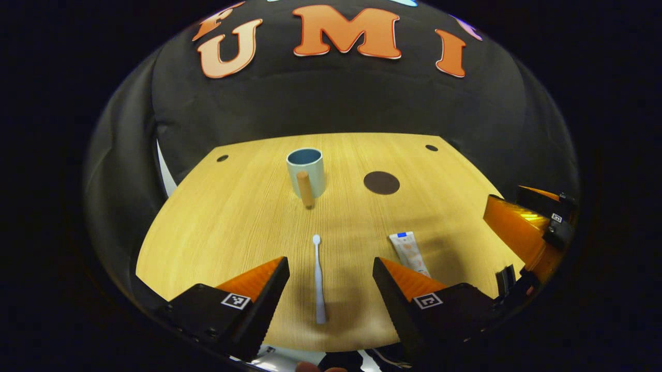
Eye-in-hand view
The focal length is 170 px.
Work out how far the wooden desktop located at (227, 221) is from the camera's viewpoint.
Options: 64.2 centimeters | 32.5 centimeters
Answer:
32.5 centimeters
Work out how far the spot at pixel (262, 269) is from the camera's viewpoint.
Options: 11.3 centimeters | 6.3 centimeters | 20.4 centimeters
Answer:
11.3 centimeters
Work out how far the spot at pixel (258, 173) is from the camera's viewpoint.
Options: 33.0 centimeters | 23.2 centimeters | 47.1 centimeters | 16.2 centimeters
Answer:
47.1 centimeters
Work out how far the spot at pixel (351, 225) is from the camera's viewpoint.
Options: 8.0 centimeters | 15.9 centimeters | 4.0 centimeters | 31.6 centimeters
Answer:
31.6 centimeters
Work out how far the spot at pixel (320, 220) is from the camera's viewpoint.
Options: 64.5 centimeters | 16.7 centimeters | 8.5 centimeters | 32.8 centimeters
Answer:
32.8 centimeters
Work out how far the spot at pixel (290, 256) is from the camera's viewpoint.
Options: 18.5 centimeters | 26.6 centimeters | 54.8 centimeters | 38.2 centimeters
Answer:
26.6 centimeters
